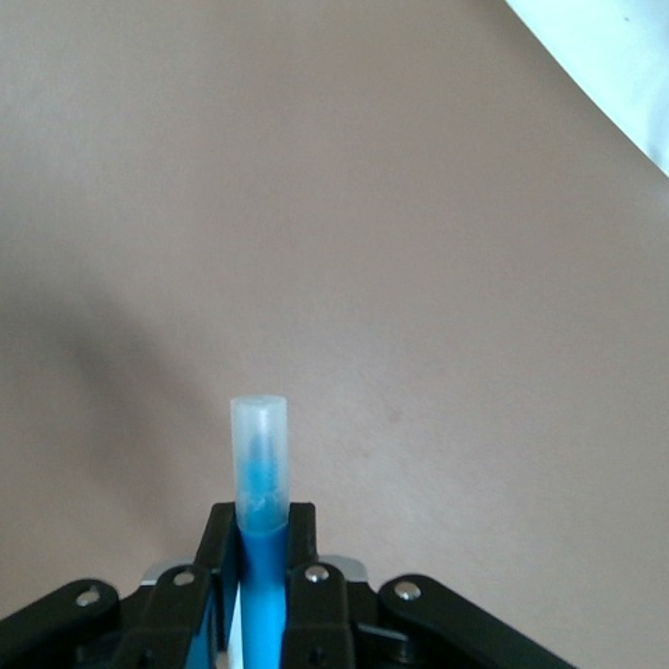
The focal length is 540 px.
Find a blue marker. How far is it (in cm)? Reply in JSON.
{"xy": [259, 414], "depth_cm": 14.4}
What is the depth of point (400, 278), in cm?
38.3
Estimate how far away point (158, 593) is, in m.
0.11
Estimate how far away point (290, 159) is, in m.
0.38
